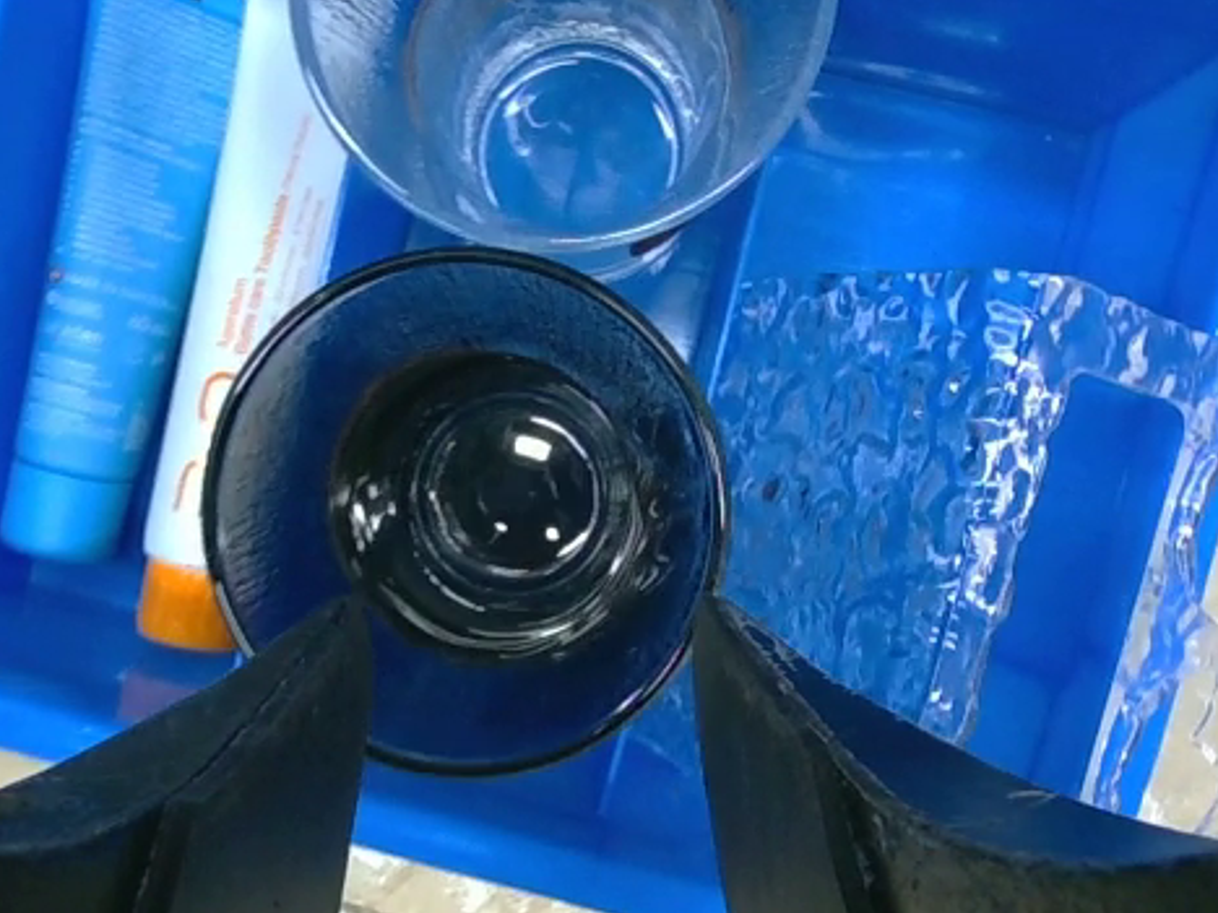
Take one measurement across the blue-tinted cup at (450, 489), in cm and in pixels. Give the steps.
Physical span ≈ 8.1 cm
Edges: (265, 340), (672, 668)
Apparent span = √((672 − 265)² + (668 − 340)²) = 523 px
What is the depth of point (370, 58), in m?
0.17
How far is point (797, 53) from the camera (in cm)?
15.4
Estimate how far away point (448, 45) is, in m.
0.20
